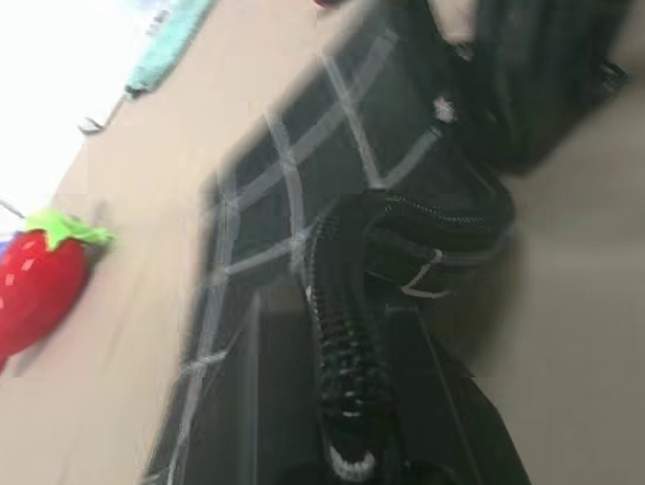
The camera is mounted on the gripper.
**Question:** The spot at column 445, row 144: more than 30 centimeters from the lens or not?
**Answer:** no

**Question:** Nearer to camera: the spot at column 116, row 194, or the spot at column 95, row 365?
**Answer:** spot at column 95, row 365

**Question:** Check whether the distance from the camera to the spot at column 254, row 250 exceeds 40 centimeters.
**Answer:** no

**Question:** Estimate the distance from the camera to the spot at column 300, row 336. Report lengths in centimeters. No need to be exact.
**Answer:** 7

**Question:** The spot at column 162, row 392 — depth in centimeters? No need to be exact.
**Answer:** 23

